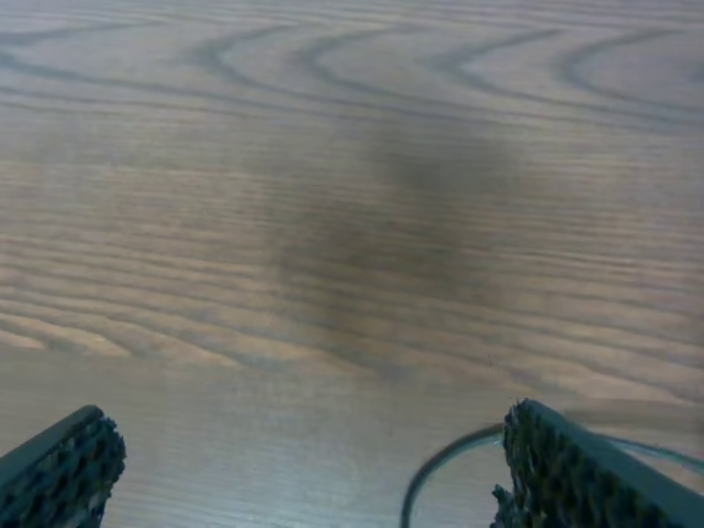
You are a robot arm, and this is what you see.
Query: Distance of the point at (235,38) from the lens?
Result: 39.3 centimeters.
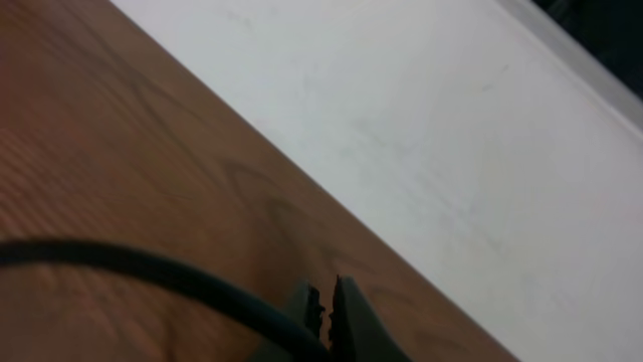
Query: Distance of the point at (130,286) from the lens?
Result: 33.1 centimeters.
